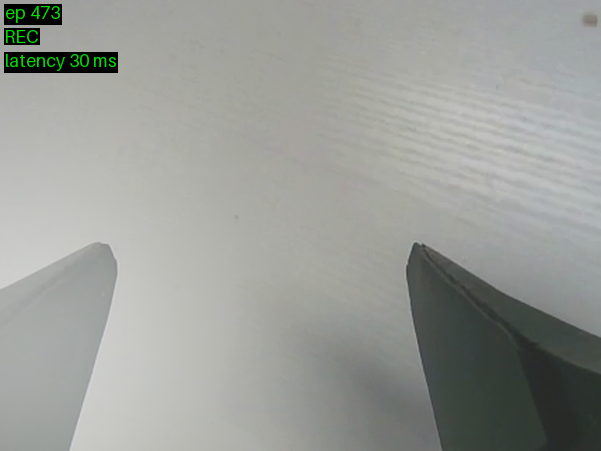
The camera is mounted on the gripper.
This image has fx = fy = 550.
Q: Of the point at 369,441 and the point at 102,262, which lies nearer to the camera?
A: point at 102,262
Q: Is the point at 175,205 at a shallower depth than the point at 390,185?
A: No
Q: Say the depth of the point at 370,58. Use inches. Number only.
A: 10.3
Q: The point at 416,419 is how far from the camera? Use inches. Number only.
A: 9.9
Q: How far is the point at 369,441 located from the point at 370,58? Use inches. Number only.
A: 7.1
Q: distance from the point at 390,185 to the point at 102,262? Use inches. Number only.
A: 6.0
